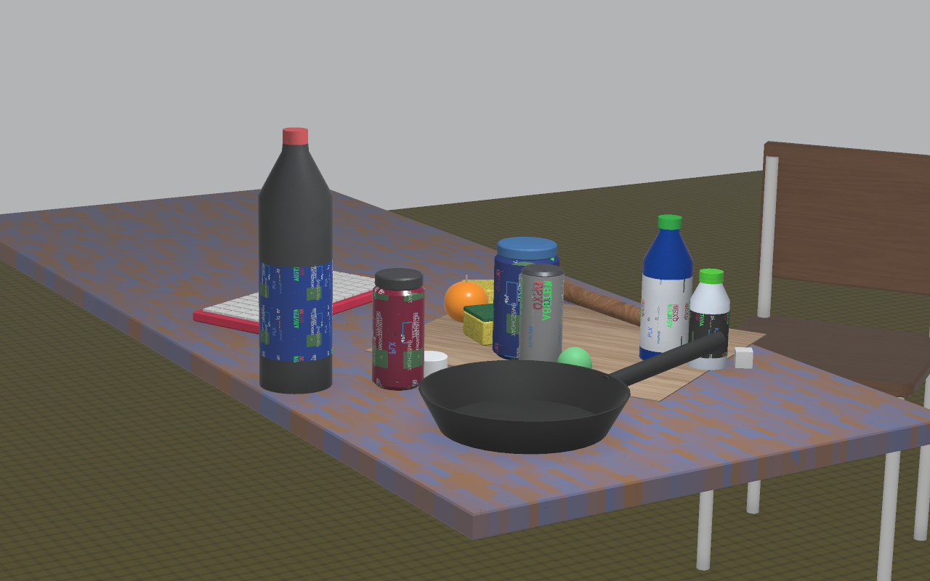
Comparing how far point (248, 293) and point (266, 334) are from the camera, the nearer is point (266, 334).
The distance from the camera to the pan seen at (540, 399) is 2.4 m.
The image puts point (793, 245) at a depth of 4.4 m.
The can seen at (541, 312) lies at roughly 2.5 m from the camera.
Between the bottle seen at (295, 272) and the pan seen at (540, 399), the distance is 0.3 m.
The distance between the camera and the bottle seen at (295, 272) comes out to 2.4 m.
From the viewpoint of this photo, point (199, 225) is 3.3 m away.
